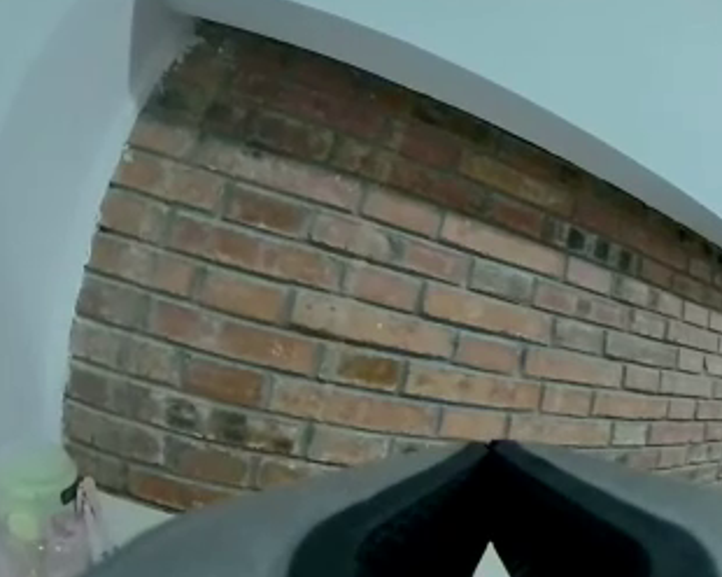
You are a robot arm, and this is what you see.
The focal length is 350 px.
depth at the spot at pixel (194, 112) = 49.9 cm
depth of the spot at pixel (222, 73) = 50.2 cm
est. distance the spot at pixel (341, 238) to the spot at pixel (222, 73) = 31.4 cm
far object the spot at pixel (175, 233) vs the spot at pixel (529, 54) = The spot at pixel (175, 233)
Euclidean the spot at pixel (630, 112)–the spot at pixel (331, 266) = 52.7 cm
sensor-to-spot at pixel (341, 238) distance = 51.2 cm
